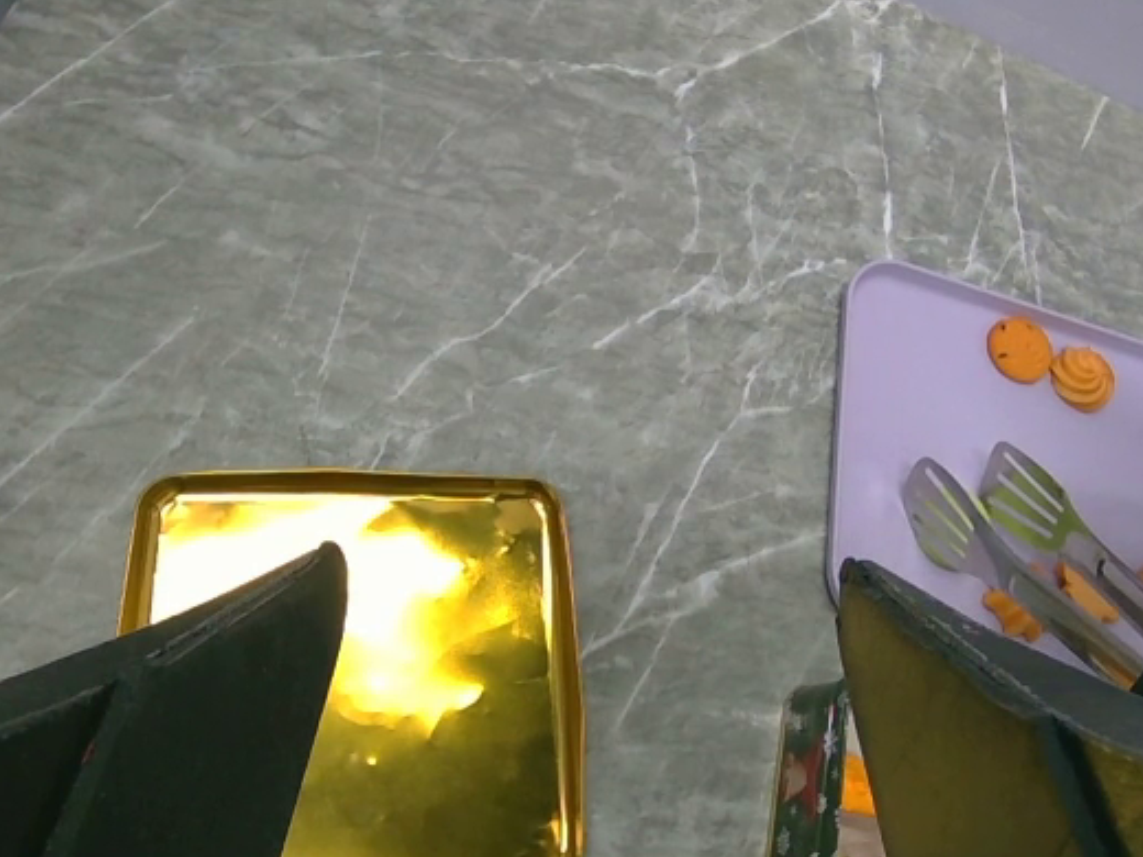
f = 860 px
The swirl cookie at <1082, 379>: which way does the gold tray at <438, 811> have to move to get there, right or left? right
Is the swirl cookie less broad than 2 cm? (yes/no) no
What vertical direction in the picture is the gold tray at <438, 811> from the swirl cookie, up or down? down
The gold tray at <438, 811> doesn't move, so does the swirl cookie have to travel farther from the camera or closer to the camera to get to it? closer
